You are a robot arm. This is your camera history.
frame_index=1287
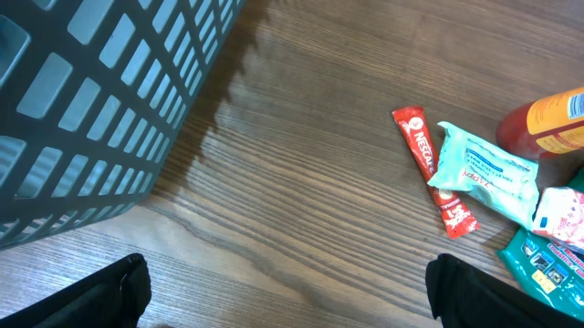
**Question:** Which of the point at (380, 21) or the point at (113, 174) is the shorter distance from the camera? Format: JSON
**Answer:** {"result": "point at (113, 174)"}

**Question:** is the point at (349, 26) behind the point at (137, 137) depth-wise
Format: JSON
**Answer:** {"result": true}

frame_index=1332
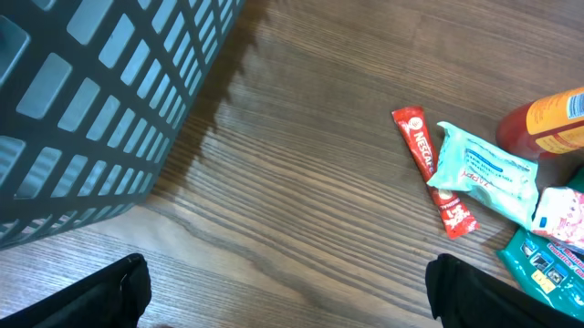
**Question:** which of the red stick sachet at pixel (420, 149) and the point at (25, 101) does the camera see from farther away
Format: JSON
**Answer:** {"result": "red stick sachet at pixel (420, 149)"}

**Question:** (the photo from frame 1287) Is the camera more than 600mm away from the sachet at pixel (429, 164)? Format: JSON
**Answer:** {"result": false}

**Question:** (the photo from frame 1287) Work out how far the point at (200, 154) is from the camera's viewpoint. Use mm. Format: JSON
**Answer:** {"result_mm": 331}

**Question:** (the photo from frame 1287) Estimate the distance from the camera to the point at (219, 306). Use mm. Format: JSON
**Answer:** {"result_mm": 309}

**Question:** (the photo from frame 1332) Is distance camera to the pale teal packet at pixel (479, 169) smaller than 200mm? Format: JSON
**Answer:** {"result": false}

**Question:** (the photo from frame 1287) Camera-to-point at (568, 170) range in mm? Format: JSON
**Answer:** {"result_mm": 346}

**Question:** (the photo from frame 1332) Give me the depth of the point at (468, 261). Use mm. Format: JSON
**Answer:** {"result_mm": 327}

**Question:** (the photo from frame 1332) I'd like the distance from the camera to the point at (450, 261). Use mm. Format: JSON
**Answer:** {"result_mm": 89}

